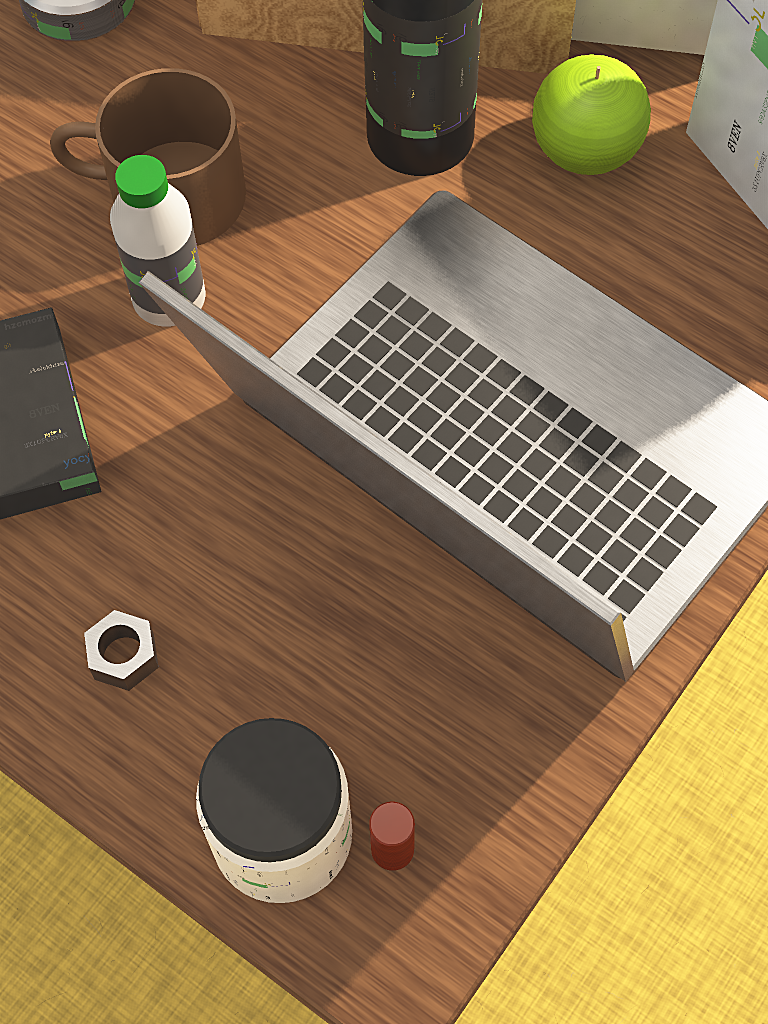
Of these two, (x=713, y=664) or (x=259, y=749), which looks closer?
(x=259, y=749)

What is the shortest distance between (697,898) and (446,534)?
2.631 feet

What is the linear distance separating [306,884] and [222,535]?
23.5 centimetres

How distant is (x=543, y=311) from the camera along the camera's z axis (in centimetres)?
105.3

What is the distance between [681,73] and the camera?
1.155 m

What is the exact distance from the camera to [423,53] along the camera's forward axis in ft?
3.306

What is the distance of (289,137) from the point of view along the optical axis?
113.4 cm

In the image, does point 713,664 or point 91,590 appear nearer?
point 91,590

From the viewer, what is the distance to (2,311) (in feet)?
3.516

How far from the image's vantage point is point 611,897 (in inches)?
61.71

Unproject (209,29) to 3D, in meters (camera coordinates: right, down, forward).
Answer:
(-0.127, -0.352, 1.172)

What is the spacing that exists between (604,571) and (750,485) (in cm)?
11.1

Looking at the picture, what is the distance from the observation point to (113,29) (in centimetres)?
117.4

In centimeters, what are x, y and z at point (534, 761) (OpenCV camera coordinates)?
(8.7, 14.4, 93.0)

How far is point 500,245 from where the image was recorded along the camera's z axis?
1.076m

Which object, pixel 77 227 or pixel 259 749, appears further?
pixel 77 227

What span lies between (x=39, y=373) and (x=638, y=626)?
40.6 cm
